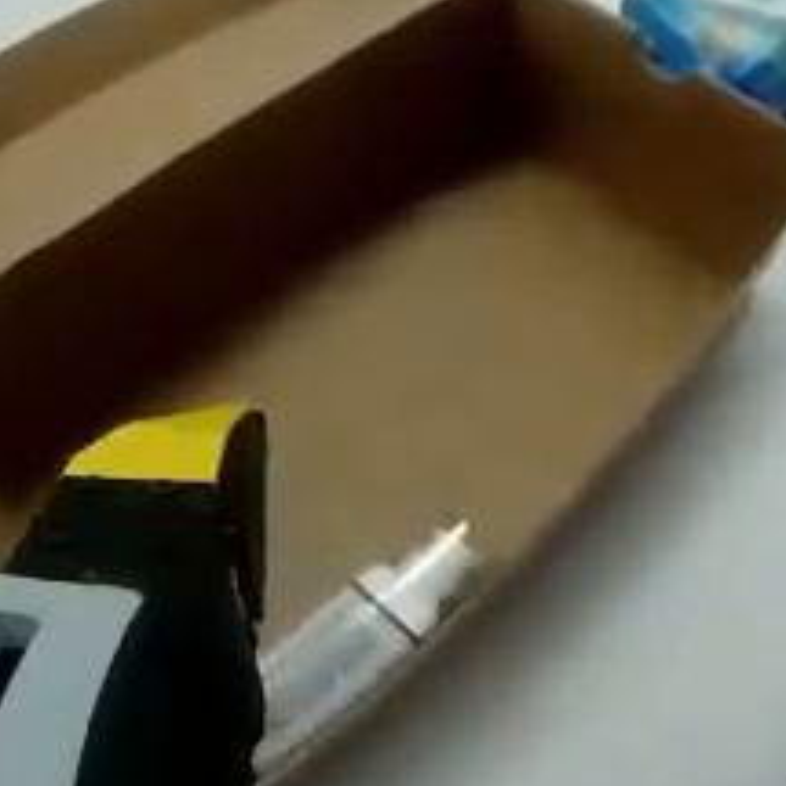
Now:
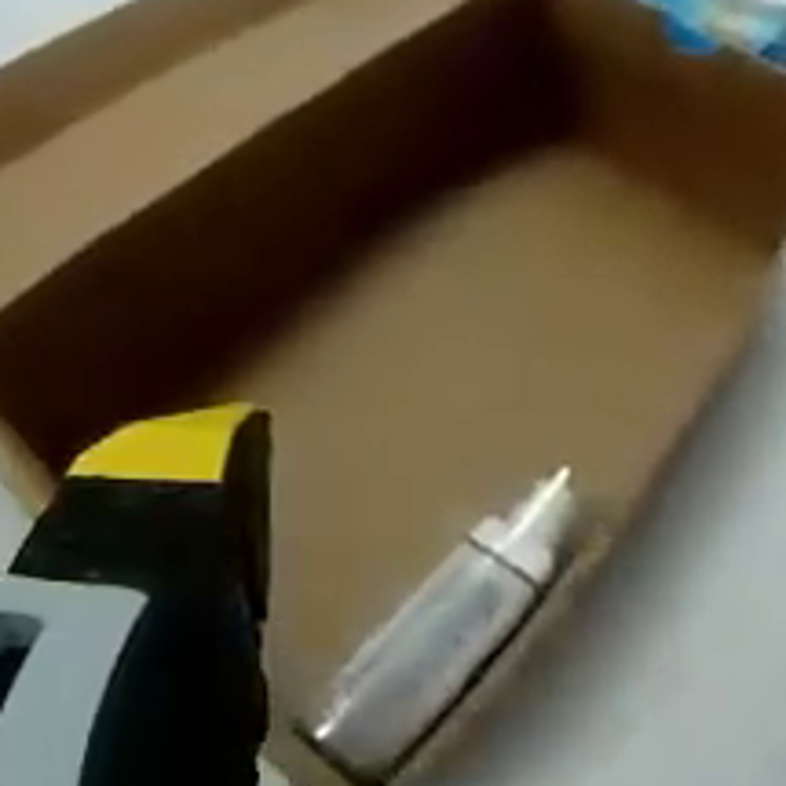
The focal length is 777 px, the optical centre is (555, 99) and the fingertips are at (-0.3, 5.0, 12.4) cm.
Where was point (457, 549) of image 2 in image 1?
[342, 593]
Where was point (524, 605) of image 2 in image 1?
[399, 652]
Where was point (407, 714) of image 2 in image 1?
[275, 742]
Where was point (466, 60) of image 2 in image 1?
[424, 72]
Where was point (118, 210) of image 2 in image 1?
[56, 225]
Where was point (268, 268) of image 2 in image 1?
[206, 288]
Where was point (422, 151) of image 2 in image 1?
[375, 166]
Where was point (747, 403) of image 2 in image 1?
[694, 438]
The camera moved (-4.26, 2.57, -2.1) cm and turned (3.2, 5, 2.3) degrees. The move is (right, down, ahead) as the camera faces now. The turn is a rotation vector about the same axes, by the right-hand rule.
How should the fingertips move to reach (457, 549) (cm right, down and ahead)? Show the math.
Match in image 1: (342, 593)
Lens distortion: too large to triangulate
Estimated depth ≈ 19.8 cm
Right of the camera ≈ -2.9 cm
Down from the camera ≈ 13.2 cm
Offset = (right, down, depth) - fingertips = (-2.9, 13.2, 19.8) - (-0.3, 5.0, 12.4) = (-2.6, 8.2, 7.4) cm
Between the fingers? no
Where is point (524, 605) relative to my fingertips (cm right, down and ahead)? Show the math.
Match in image 1: (399, 652)
Lens distortion: too large to triangulate
Estimated depth ≈ 18.8 cm
Right of the camera ≈ -0.9 cm
Down from the camera ≈ 14.5 cm
Offset = (right, down, depth) - fingertips = (-0.9, 14.5, 18.8) - (-0.3, 5.0, 12.4) = (-0.6, 9.5, 6.4) cm
Between the fingers? no
